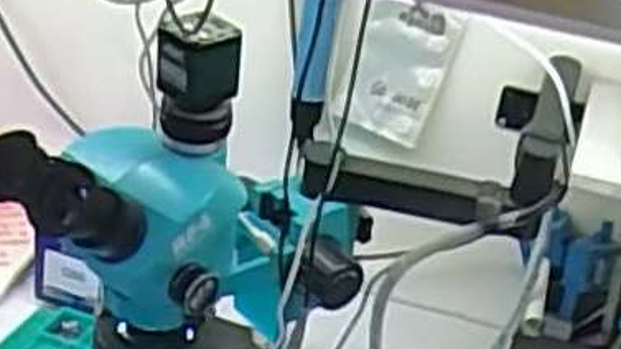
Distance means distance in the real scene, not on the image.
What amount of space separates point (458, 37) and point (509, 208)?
20.2cm

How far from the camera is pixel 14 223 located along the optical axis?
1.072 meters

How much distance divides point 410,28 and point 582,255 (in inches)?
10.34

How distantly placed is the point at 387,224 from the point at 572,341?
0.236 metres

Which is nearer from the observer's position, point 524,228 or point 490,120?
point 524,228

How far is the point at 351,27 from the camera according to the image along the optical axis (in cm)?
74.3

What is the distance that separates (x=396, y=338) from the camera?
1109 mm

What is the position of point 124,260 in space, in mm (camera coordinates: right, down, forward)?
(-119, 55, 700)

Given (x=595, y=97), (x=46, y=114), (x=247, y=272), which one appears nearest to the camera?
(x=247, y=272)

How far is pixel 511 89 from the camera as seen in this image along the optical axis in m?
0.955

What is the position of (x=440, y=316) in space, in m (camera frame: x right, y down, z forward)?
(0.133, 0.145, 1.120)

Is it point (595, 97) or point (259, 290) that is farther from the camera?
point (595, 97)

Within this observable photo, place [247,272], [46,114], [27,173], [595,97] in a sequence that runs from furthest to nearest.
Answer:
[46,114] → [595,97] → [247,272] → [27,173]

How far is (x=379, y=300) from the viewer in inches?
34.32

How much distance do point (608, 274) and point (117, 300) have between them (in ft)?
1.516

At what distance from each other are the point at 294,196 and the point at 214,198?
0.333 feet

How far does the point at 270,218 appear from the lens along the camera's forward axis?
0.862m

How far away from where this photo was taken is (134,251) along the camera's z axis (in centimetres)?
69.6

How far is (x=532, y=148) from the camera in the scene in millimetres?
826

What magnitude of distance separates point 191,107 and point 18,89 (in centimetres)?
37.2

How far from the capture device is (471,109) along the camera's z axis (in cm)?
98.8

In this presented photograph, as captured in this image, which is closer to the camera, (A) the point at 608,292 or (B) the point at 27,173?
(B) the point at 27,173

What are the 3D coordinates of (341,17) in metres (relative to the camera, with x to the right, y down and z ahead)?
(0.021, -0.103, 0.731)
